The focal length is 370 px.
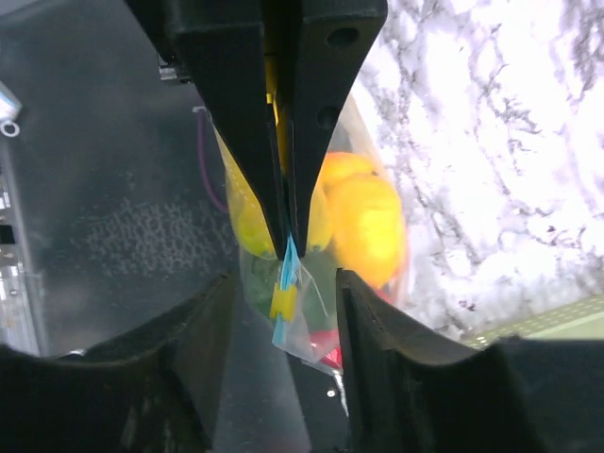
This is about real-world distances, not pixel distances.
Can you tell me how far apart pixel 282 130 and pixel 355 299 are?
64 millimetres

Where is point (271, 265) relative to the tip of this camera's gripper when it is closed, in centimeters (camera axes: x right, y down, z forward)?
(-1.3, 0.1, 6.4)

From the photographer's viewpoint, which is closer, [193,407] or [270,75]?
[193,407]

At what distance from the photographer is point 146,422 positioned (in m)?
0.065

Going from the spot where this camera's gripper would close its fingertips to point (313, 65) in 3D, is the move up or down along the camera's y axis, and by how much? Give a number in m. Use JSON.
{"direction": "up", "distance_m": 0.064}

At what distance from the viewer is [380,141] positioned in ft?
1.604

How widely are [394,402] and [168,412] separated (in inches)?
1.80

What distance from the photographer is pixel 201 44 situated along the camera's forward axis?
0.281ft

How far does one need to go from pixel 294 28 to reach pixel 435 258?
42.6cm

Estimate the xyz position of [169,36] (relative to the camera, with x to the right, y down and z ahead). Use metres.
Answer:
(-0.031, -0.044, 0.083)

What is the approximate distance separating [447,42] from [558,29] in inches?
5.17

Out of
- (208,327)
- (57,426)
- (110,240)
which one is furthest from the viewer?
(110,240)

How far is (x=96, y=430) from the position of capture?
2.18 inches

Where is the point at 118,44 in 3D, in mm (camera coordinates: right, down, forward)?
(-283, -280, 556)

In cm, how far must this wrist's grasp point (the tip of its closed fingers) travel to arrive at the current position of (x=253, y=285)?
8.9

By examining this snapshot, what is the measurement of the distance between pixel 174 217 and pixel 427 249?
0.354m

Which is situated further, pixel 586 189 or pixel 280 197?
pixel 586 189

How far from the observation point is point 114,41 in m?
0.557

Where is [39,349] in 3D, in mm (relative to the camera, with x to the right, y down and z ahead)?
(-415, 188, 570)

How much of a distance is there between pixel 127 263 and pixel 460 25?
0.565 metres

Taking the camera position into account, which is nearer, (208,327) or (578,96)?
(208,327)

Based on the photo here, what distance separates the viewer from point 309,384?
1.626ft

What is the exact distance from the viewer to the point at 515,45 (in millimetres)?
463

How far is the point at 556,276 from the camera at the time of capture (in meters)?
0.449

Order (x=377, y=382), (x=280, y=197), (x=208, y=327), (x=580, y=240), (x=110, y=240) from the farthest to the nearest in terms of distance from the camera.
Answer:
(x=110, y=240) > (x=580, y=240) > (x=280, y=197) > (x=208, y=327) > (x=377, y=382)

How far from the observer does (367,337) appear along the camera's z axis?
0.094m

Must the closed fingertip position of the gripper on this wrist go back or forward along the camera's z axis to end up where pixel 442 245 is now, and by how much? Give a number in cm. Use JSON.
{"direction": "forward", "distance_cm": 32.3}
